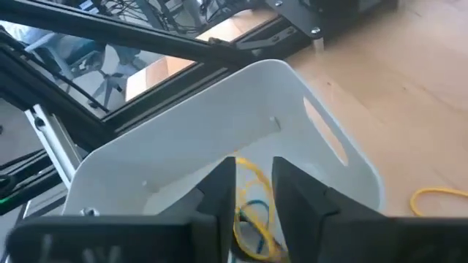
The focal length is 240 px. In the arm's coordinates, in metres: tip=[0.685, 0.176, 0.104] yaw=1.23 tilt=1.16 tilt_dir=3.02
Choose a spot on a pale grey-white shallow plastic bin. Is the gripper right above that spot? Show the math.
Pale grey-white shallow plastic bin: pixel (244, 117)
Where the gripper would land: (305, 236)
Offset right in the picture ≈ -0.026 m
Offset up in the picture ≈ 0.097 m
Picture right, in the arm's axes = (cos(yaw), sin(yaw)) = (cos(1.23), sin(1.23)) = (0.334, 0.942)
Picture up, in the arm's axes = (-sin(yaw), cos(yaw)) = (-0.942, 0.334)
Move = offset right · picture right + offset up · picture up = -0.026 · (0.334, 0.942) + 0.097 · (-0.942, 0.334) = (-0.100, 0.008) m
New position = tip + move = (0.685, 0.176) + (-0.100, 0.008) = (0.585, 0.184) m
Length of the move = √((-0.100)² + 0.008²) = 0.100 m
Lined up (within 0.02 m)? 0.100 ≥ 0.02, so no
